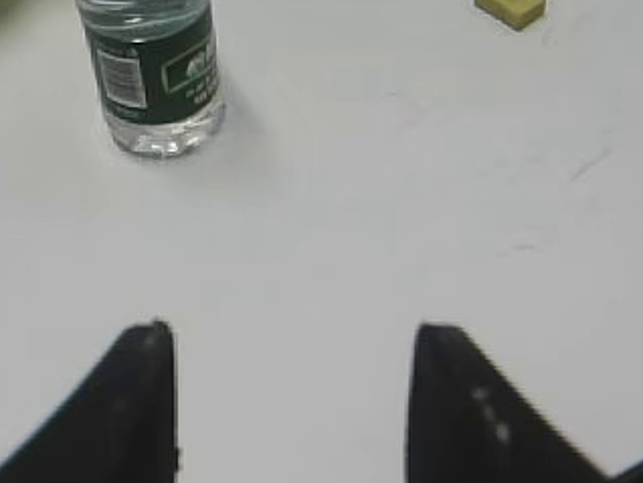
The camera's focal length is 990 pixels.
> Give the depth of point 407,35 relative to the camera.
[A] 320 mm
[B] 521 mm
B
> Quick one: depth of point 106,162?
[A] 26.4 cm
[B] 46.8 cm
B
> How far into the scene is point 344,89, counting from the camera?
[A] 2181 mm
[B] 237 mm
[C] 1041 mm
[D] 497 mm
D
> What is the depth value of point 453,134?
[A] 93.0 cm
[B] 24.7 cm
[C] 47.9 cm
C
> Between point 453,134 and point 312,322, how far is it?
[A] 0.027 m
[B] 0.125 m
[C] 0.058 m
B
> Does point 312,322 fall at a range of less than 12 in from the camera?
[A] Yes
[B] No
B
